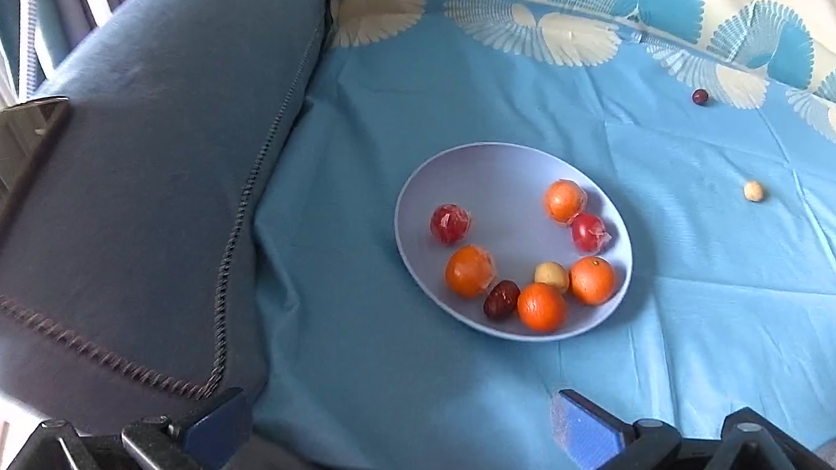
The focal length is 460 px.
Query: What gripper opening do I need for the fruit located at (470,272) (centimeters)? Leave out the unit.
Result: 3.5
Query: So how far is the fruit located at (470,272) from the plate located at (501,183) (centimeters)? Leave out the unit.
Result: 11.9
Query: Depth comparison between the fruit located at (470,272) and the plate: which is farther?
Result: plate
